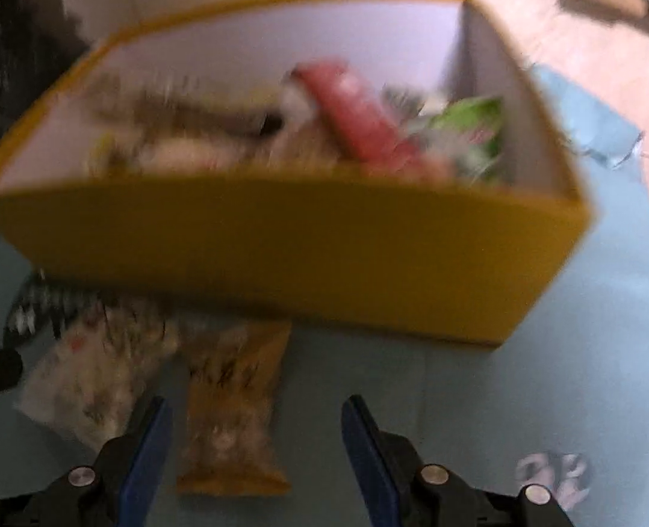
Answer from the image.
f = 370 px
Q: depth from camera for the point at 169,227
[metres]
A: 0.143 metres
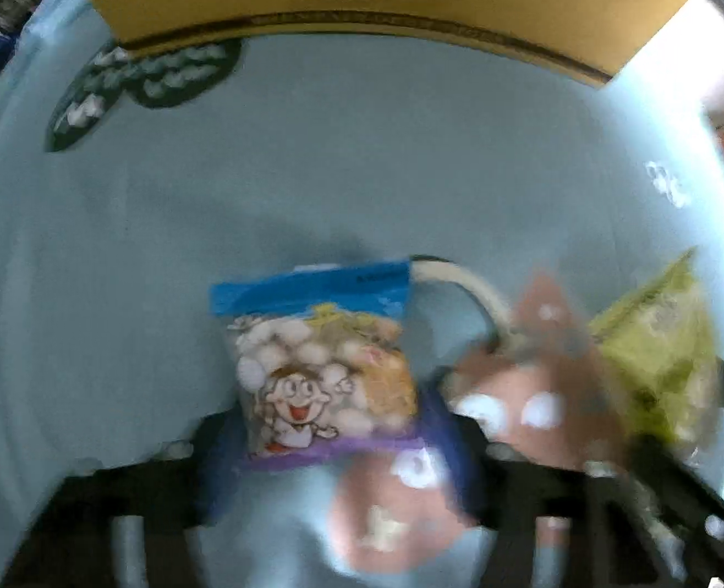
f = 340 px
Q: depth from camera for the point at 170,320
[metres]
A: 0.119 metres
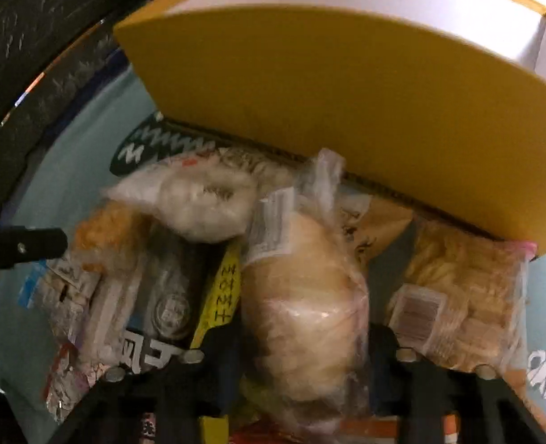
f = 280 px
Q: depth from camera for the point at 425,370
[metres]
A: 0.062 metres
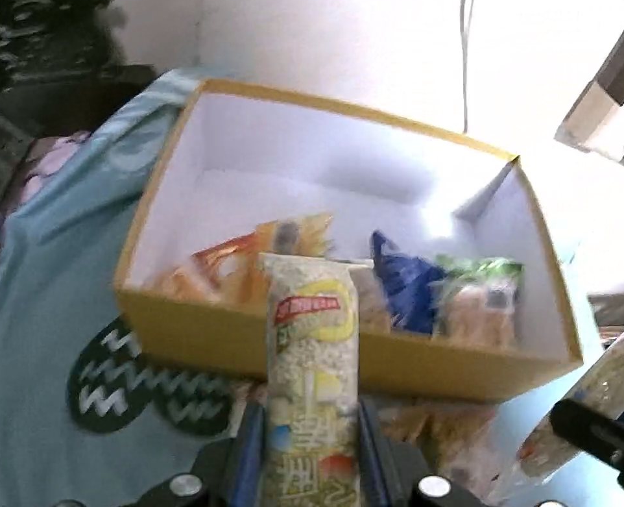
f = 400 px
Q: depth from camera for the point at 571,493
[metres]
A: 0.290 metres
